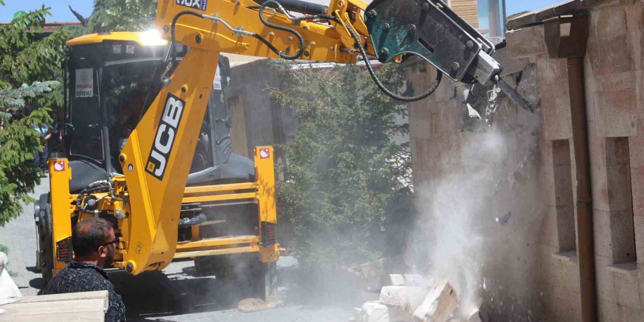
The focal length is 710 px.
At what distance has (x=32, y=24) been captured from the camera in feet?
27.4

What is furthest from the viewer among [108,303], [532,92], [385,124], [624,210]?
[385,124]

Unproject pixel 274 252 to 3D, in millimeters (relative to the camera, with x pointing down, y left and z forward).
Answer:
(1080, 559, 8398)

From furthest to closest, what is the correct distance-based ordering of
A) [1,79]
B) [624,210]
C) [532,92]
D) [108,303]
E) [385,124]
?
[385,124] > [1,79] > [532,92] > [624,210] > [108,303]

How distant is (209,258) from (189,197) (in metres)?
1.26

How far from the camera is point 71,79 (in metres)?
8.43

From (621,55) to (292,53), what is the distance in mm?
2442

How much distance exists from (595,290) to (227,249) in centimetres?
428

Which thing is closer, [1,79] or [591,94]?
[591,94]

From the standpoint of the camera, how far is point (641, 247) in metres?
4.90

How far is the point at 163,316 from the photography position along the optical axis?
870 centimetres

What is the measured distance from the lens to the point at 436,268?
7879mm

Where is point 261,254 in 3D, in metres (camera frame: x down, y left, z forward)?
(1.10, 0.71, 8.40)

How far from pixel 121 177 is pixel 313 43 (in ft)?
9.95

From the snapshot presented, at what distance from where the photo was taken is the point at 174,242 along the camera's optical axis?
22.2 feet

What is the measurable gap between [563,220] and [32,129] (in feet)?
19.0

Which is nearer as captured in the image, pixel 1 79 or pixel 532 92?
pixel 532 92

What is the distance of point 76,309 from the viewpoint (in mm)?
3193

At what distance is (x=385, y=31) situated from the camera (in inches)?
199

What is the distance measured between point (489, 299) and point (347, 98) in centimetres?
368

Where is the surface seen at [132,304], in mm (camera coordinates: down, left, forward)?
(1873, 2471, 9312)

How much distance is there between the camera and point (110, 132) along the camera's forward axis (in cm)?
851

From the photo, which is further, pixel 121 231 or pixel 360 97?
pixel 360 97
